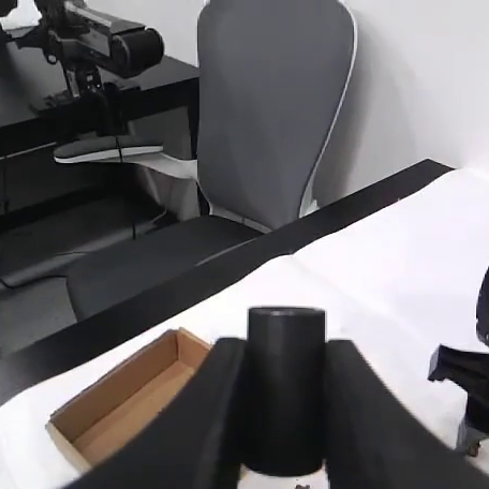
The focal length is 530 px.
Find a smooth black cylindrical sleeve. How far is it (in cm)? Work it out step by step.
Location: (283, 419)
Endpoints: (281, 476), (283, 307)
Apparent span = √((283 - 281)² + (476 - 307)²) = 169 px
Actual span ≈ 3.3 cm
Distance from the camera = focal length × actual span / apparent span = 530 × 3.3 / 169 = 10.3 cm
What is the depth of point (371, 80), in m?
1.004
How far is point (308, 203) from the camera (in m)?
1.061
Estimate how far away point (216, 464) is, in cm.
7.2
